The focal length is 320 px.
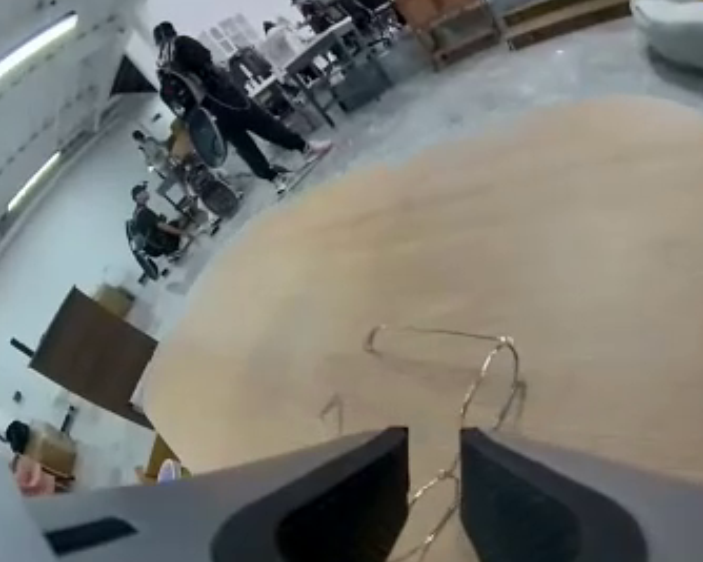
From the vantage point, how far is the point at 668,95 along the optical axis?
0.646 meters

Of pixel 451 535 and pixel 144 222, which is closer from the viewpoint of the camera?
pixel 451 535

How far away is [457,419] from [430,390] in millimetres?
31

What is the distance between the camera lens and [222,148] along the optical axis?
7.424 feet

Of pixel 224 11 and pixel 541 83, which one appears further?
pixel 224 11

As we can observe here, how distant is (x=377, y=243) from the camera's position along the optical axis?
360 mm

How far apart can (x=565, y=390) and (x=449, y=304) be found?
0.112m

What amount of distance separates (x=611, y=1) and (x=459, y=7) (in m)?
1.067

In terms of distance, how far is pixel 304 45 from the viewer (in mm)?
2788

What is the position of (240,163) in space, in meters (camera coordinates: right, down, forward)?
(-1.550, -1.579, 4.241)

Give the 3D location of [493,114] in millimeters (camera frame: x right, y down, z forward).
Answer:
(636, -795, 1274)

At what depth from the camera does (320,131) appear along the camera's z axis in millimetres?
3352

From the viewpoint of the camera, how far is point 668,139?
0.555 ft

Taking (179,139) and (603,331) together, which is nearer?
(603,331)

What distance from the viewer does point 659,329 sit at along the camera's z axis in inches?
4.80

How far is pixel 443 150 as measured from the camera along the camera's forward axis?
0.399 meters

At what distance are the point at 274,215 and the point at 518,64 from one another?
1794 millimetres

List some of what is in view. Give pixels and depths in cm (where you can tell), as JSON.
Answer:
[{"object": "hanger", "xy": [480, 367]}, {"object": "table", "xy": [643, 251], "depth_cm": 14.9}]
